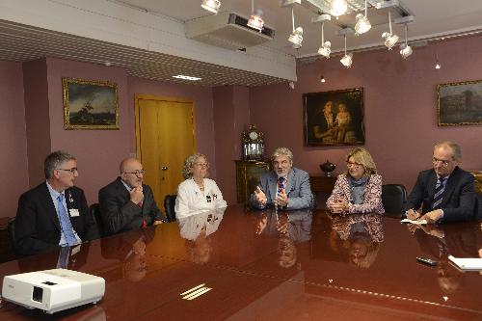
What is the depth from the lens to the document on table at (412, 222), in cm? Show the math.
Opposite edges: (400, 221), (427, 222)
Physical span across the view ≈ 17.8 cm
Span in the image = √((427 − 400)² + (222 − 221)²) = 27 px
Focal length ≈ 420 px
Depth = focal length × physical span ÷ span in the image = 420 × 17.8 ÷ 27 = 276.9 cm
